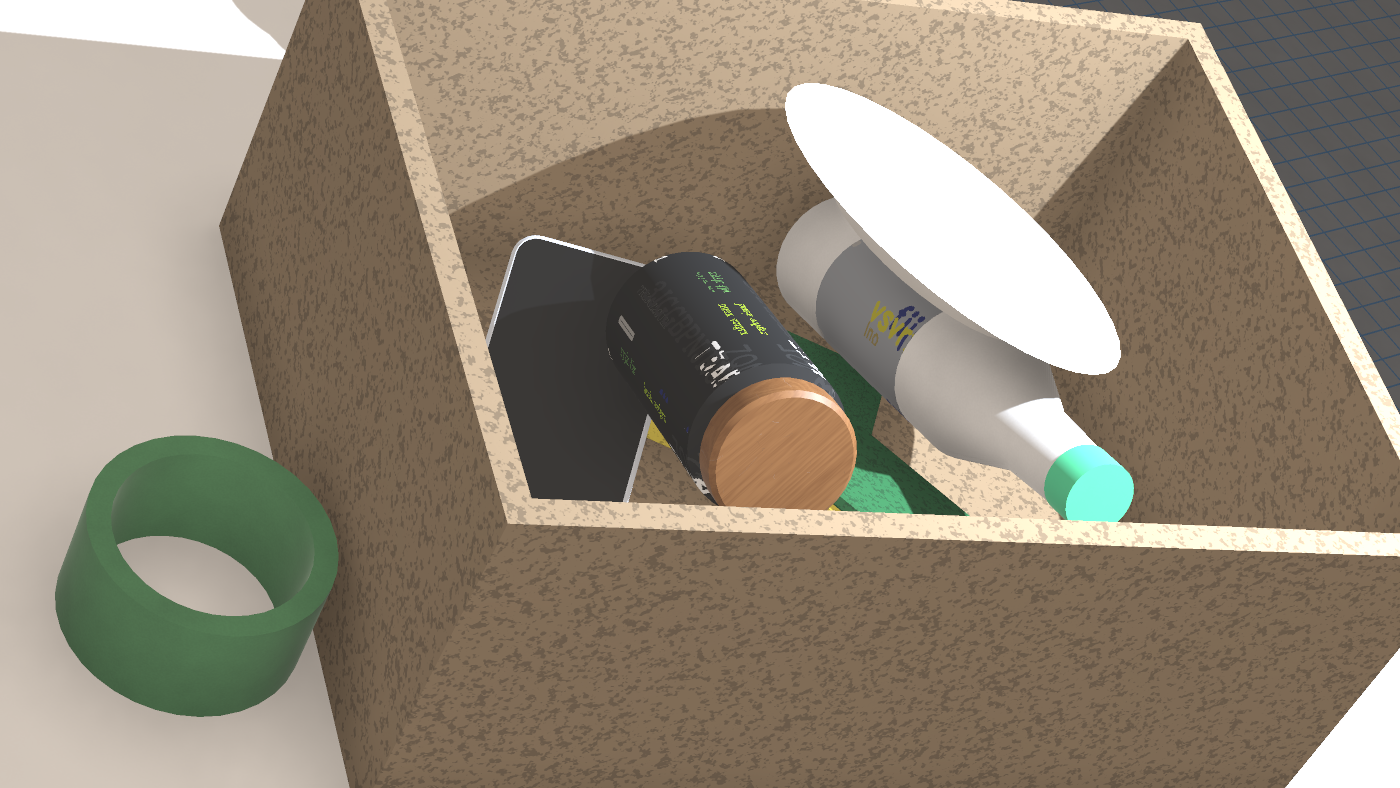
How far does the plate near (951, 230) lie from the point of view of this shot? Use meters. Leave out the unit.
=> 1.38
Which one is more in the foreground, the jar near (729, 386) or the spot at pixel (1387, 722)?
=> jar near (729, 386)
How far off is the spot at pixel (1072, 0) from the plate near (951, 230)? Use meters. Leave out the unit.
=> 1.99
Depth of the bottle near (945, 371) from the viewer? Use meters. Leave out the unit.
=> 1.34
hey which is further back, the spot at pixel (1072, 0) or the spot at pixel (522, 319)
=> spot at pixel (1072, 0)
